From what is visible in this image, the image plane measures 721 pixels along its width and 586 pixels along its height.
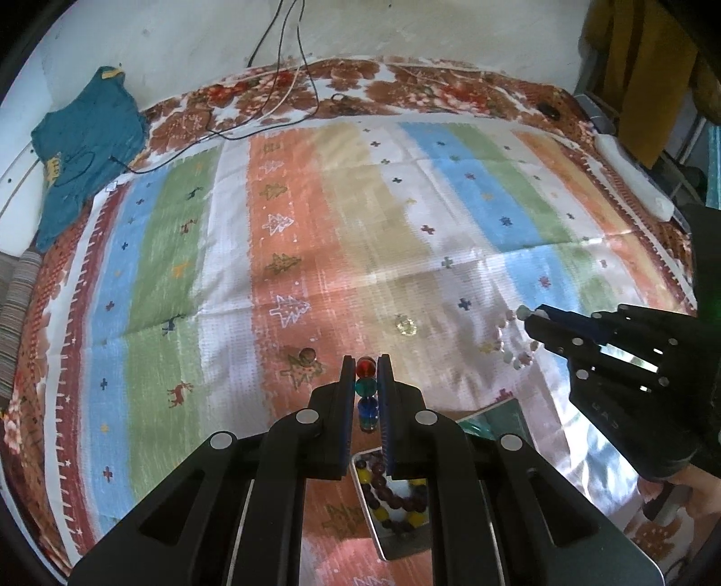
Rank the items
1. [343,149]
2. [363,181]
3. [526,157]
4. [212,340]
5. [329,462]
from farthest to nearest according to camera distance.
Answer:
1. [526,157]
2. [343,149]
3. [363,181]
4. [212,340]
5. [329,462]

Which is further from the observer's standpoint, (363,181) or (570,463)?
(363,181)

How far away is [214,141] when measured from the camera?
0.463 metres

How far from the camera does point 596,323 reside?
0.132m

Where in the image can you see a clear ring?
(404, 326)

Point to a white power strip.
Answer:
[636, 180]

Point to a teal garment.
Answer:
(86, 144)

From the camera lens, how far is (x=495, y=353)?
276 millimetres

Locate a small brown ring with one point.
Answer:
(308,356)

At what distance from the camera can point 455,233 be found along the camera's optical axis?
35.7 cm

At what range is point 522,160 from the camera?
1.655ft

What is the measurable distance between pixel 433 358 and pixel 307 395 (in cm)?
13.1

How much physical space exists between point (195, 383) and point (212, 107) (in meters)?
0.709

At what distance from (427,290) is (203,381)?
265 mm

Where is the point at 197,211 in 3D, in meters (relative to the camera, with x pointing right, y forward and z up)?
(-0.261, 0.359, 0.133)

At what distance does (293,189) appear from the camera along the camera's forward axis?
38.6cm

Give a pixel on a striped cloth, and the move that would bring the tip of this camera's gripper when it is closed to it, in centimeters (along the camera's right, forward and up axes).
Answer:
(361, 226), offset (-0.5, 22.6, 12.8)

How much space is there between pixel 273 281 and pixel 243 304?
0.044 metres

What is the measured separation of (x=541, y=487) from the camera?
0.043 metres

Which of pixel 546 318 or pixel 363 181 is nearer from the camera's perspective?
pixel 546 318

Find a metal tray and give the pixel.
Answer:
[397,548]

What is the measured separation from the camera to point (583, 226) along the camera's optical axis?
1.346 feet

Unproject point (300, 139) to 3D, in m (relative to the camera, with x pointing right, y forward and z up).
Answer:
(-0.126, 0.464, 0.306)
